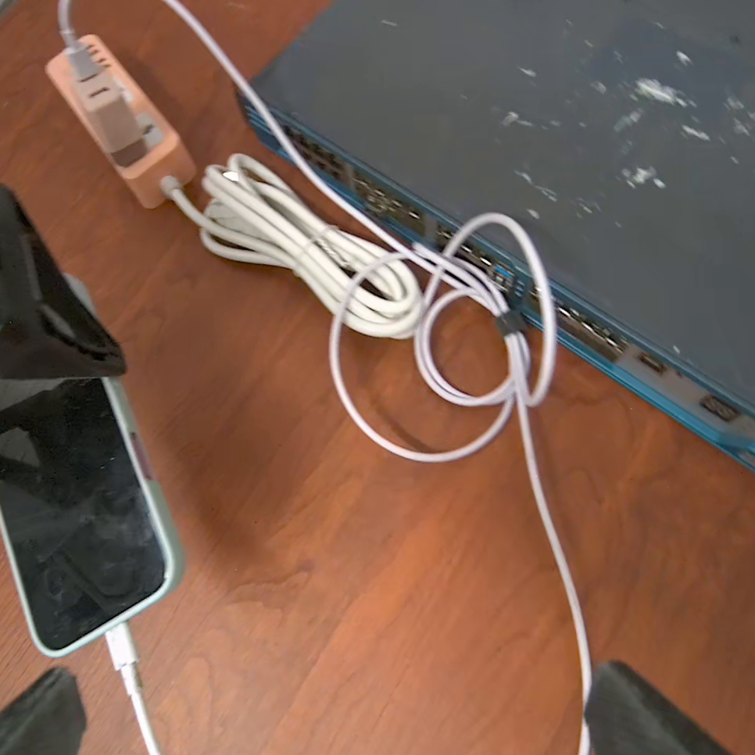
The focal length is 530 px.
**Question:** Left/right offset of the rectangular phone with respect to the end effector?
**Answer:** left: 4.3 inches

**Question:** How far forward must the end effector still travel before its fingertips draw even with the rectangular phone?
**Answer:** approx. 4.5 inches

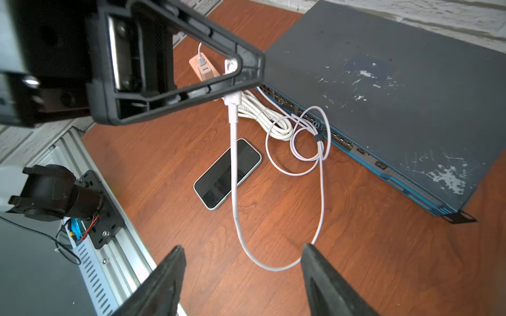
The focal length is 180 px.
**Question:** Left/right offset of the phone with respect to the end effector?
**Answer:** left: 2.7 inches

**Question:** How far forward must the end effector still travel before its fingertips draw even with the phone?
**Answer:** approx. 9.5 inches

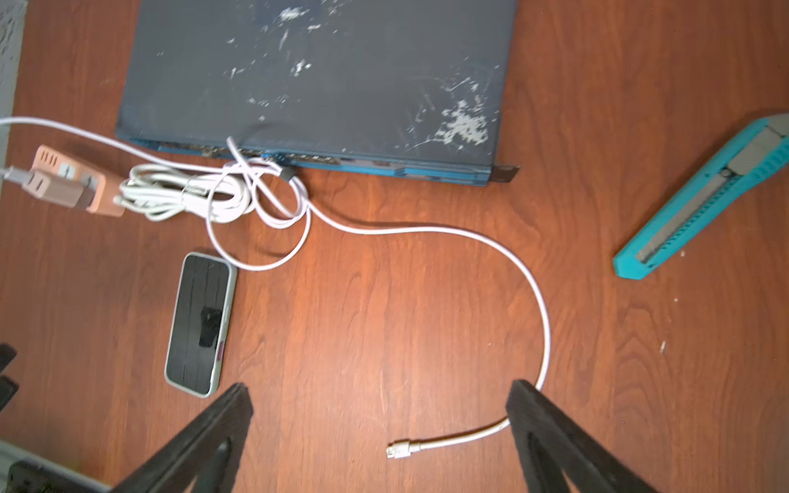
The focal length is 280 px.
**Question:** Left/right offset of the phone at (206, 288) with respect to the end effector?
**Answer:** left: 8.2 inches

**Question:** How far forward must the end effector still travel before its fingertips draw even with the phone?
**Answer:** approx. 8.1 inches

